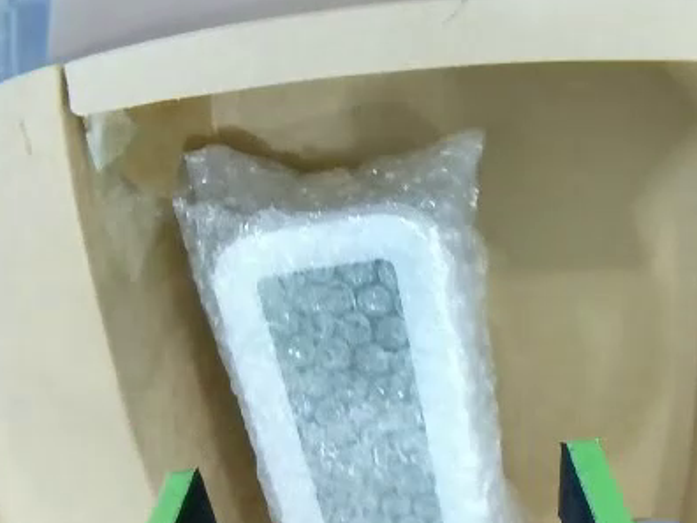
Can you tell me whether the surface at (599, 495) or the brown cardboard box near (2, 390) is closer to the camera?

the surface at (599, 495)

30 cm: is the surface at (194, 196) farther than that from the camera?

no

